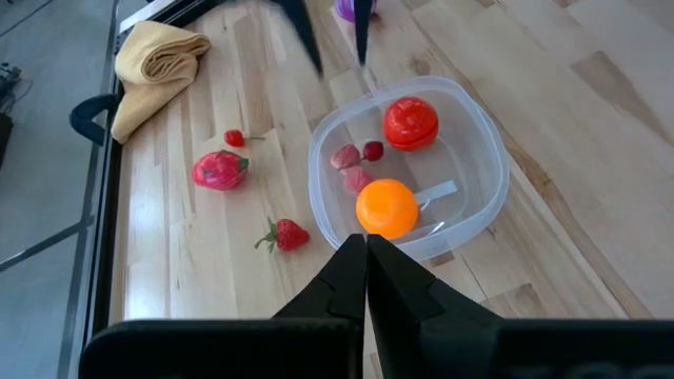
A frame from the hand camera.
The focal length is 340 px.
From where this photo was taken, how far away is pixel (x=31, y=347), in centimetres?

173.5 cm

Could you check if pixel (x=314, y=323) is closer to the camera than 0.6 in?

no

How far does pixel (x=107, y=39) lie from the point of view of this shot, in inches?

118.5 in

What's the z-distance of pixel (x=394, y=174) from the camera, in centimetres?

34.5 cm

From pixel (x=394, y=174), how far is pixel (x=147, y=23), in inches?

22.8 in

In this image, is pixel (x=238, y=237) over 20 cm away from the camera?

yes

